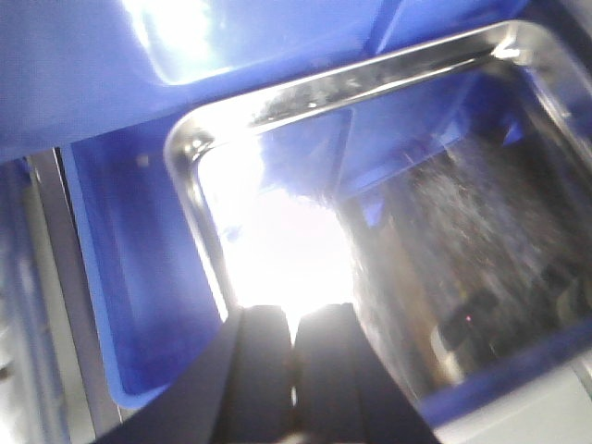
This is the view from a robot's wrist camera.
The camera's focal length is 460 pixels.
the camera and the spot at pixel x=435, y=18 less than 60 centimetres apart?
yes
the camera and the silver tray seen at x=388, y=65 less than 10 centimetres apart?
no
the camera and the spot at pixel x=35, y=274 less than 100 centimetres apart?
yes
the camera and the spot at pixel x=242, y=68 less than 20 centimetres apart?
no
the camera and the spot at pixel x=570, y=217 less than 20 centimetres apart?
no
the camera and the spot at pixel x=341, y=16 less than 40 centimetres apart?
yes
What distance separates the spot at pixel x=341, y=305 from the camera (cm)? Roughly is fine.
11
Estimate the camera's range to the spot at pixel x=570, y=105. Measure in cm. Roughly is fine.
32
